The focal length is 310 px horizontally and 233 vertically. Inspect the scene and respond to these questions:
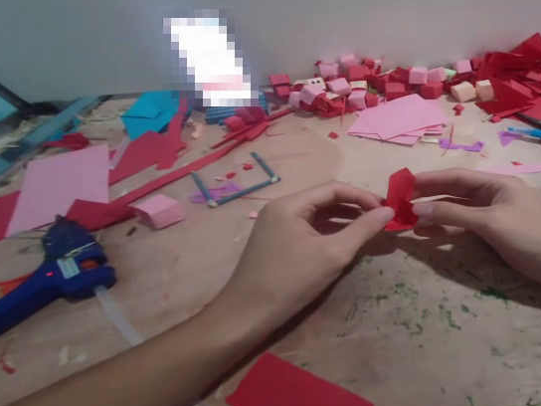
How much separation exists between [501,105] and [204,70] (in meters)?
0.483

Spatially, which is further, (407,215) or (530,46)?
(530,46)

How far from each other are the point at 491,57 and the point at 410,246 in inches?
17.27

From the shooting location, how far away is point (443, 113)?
38.8cm

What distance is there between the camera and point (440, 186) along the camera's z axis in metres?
0.230

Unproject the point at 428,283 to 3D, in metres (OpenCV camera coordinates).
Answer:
(0.122, 0.090, 0.241)

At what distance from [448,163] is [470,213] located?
165 millimetres

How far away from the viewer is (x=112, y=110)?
2.061 feet

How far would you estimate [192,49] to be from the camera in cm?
55.5

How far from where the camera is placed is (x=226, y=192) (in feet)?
1.281

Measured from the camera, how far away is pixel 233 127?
0.488 m

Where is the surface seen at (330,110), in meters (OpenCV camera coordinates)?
(0.081, -0.179, 0.453)

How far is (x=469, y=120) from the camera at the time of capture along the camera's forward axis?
14.33 inches

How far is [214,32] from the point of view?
53.3cm

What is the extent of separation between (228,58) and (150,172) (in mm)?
274

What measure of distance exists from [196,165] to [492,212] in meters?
0.364

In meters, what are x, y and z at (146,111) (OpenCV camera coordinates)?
(-0.176, -0.187, 0.561)

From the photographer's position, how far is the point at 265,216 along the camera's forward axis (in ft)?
0.751

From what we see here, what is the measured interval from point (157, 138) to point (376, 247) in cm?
38.3
